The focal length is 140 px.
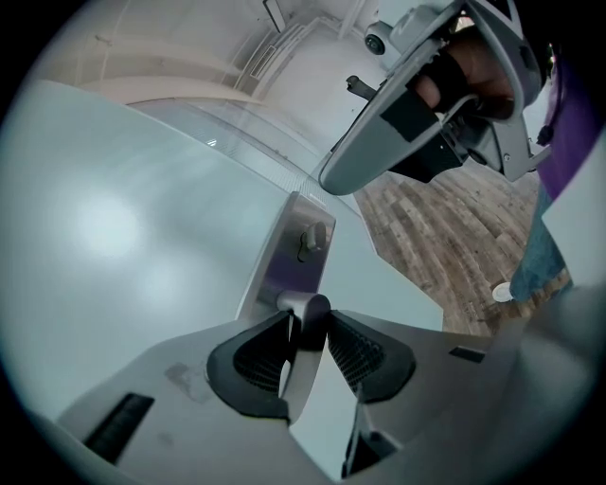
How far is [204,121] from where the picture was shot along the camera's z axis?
31.16 inches

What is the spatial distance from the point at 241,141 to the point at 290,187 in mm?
570

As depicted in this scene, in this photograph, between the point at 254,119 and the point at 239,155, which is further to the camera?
the point at 254,119

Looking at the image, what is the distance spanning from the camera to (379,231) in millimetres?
1244

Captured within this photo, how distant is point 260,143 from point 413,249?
1.549 meters

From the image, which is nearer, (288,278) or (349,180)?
(349,180)

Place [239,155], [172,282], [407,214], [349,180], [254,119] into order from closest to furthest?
[349,180], [172,282], [239,155], [407,214], [254,119]

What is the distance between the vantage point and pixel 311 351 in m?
0.090

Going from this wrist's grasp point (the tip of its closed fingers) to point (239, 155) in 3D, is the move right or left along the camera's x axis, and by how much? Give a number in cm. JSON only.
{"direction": "left", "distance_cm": 43.0}

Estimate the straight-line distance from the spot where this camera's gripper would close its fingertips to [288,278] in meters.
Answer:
0.035

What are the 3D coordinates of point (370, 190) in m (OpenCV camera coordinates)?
(0.821, -0.615, 1.618)

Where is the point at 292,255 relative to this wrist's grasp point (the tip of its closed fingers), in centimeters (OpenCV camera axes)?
(-1.9, -3.9, 2.6)

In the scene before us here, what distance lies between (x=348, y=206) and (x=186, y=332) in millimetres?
1526

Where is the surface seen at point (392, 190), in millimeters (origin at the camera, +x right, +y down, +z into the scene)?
(928, -524, 1319)

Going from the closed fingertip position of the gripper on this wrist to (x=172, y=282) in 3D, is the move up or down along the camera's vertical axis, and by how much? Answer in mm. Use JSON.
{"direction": "down", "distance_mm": 57}

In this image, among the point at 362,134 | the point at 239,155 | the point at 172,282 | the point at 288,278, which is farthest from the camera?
the point at 239,155

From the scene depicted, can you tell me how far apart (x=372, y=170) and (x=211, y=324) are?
1.433ft

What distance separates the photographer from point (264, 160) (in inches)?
38.40

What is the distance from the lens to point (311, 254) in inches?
5.56

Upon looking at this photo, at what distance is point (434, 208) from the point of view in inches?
34.19

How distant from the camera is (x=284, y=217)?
0.471ft

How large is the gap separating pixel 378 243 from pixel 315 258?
1.232 metres

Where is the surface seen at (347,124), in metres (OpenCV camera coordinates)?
(1.188, -3.146, 3.154)

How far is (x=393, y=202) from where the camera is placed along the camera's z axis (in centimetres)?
124.8

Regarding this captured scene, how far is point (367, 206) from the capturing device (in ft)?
5.052

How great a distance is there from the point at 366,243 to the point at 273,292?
3.877 ft
